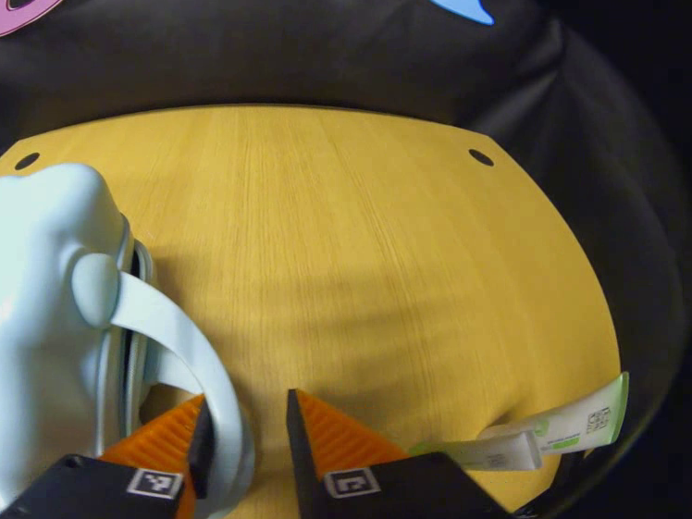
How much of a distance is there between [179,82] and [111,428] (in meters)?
0.55

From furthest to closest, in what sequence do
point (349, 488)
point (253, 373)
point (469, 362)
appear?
point (469, 362), point (253, 373), point (349, 488)

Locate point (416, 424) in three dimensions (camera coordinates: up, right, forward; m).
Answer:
(-0.147, 0.070, 0.205)

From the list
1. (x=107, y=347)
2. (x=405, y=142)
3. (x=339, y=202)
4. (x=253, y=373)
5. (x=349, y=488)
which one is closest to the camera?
(x=349, y=488)

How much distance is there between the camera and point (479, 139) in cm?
59.0

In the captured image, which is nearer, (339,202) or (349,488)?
(349,488)

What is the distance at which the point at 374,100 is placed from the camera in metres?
0.49

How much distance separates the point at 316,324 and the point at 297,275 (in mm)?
53

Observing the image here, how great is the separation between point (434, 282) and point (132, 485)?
0.29m

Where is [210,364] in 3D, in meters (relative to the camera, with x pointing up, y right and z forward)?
(-0.053, -0.056, 0.111)

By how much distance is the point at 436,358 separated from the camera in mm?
245

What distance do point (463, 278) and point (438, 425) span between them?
0.17 m

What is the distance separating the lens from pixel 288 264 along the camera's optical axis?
0.856 ft

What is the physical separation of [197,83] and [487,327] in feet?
1.88

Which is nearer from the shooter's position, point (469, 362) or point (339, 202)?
point (469, 362)

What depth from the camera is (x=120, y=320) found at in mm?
99

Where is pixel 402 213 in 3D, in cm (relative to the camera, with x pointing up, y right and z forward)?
(6.1, 6.9, 34.3)

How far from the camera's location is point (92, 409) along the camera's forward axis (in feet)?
0.25

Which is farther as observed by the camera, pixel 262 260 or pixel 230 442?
pixel 262 260

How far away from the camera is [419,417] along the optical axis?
209 mm

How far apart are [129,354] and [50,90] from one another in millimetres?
582

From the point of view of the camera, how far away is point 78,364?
7.6 centimetres

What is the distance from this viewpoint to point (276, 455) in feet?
0.53
